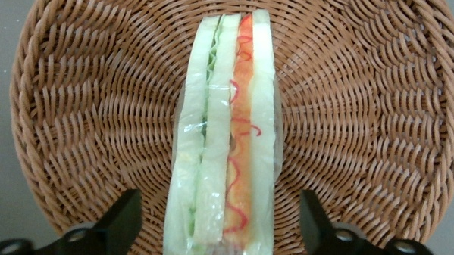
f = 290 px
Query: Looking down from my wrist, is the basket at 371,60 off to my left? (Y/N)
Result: N
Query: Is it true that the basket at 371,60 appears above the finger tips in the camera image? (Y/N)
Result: Y
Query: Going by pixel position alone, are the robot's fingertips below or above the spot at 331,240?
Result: above
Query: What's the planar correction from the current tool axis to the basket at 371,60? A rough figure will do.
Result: 11 cm right, 7 cm up
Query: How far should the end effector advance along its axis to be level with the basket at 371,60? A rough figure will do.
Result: 7 cm
